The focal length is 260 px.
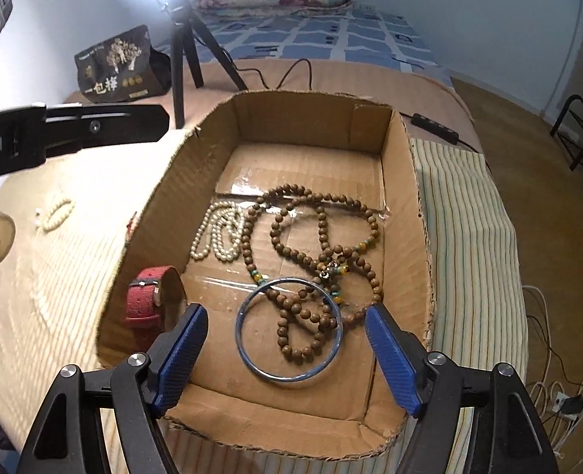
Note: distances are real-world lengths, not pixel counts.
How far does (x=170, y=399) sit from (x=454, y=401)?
86mm

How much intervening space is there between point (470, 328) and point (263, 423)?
168mm

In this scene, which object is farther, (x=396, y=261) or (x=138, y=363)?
(x=396, y=261)

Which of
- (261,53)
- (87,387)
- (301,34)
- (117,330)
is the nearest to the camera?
(87,387)

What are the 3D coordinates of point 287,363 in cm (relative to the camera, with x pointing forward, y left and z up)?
(15.5, 0.3, -8.2)

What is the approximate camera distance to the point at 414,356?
7.3 centimetres

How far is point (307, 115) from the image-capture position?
234 millimetres

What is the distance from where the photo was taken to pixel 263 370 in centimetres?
15.3

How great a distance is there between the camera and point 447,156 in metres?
0.256

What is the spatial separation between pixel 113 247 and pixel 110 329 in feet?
0.410

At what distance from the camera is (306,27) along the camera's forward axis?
63.2 cm

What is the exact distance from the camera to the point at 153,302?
4.83 inches

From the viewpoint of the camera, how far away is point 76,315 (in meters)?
0.178

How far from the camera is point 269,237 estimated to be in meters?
0.207

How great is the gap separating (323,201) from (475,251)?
14.8 centimetres

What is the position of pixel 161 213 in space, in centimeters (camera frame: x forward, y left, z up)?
(17.2, 9.4, 1.7)

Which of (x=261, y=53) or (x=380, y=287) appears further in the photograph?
(x=261, y=53)

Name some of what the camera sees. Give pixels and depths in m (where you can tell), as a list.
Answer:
- pearl strand [218,236]
- brown bead necklace [317,236]
- blue bangle [290,333]
- cardboard box [402,194]: 0.177 m
- red watch strap [147,299]: 0.122 m
